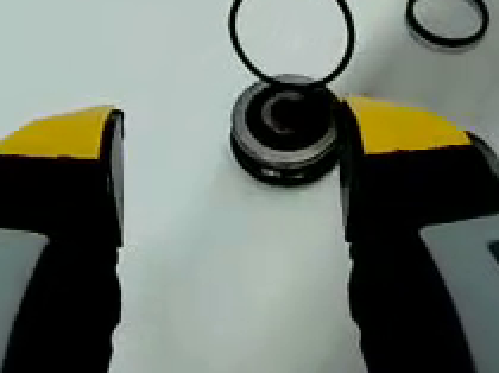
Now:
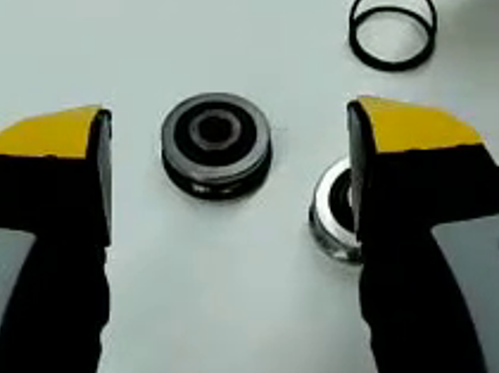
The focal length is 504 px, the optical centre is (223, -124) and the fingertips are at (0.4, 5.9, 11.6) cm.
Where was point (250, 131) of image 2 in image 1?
[323, 114]
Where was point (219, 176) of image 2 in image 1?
[292, 161]
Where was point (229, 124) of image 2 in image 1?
[300, 106]
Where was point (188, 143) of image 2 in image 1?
[261, 127]
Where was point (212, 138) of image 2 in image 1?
[284, 122]
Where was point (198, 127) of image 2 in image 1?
[270, 109]
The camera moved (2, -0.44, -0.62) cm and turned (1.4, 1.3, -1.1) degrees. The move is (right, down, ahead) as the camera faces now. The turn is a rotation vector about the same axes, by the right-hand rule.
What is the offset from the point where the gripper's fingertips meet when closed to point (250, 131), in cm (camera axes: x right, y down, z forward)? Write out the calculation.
In image 1: (323, 114)
Lens distortion: too large to triangulate
Depth by eye ≈ 17.5 cm
Right of the camera ≈ 1.1 cm
Down from the camera ≈ 9.8 cm
Offset = (right, down, depth) - fingertips = (1.1, 9.8, 17.5) - (0.4, 5.9, 11.6) = (0.7, 3.9, 5.9) cm
Would the fingertips close on that exact spot? no
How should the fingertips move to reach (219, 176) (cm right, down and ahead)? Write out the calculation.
In image 1: (292, 161)
Lens distortion: too large to triangulate
Depth by eye ≈ 15.7 cm
Right of the camera ≈ -0.1 cm
Down from the camera ≈ 10.7 cm
Offset = (right, down, depth) - fingertips = (-0.1, 10.7, 15.7) - (0.4, 5.9, 11.6) = (-0.5, 4.8, 4.1) cm
Would the fingertips close on that exact spot? no
